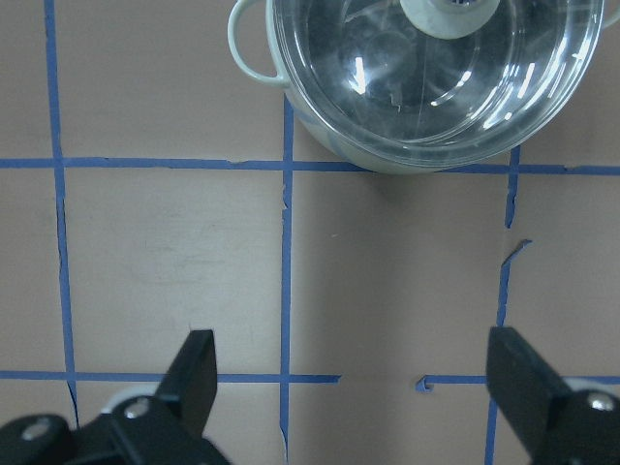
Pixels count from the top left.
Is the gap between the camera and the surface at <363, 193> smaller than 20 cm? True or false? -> False.
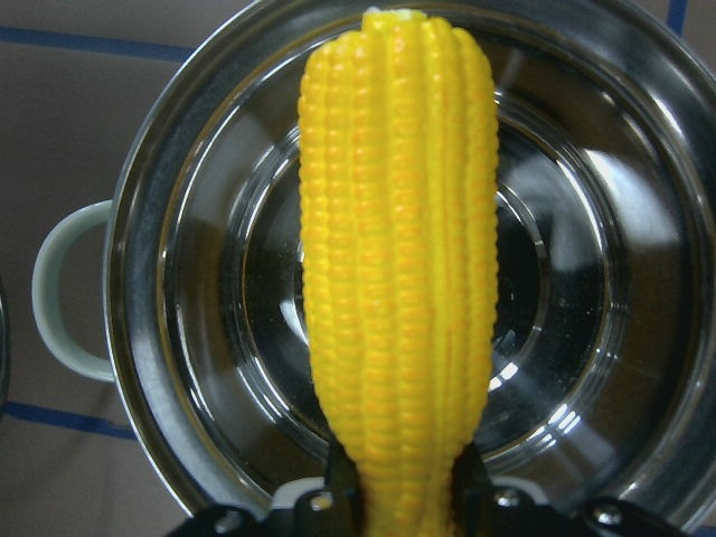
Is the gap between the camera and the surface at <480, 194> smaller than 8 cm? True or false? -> False.
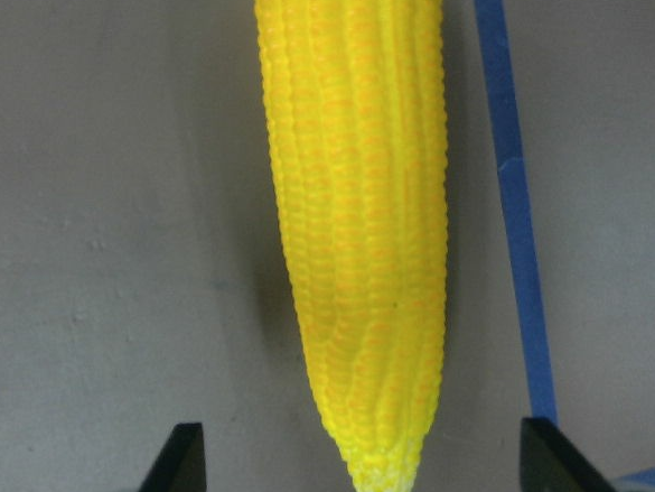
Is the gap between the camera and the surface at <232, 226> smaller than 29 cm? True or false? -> True.
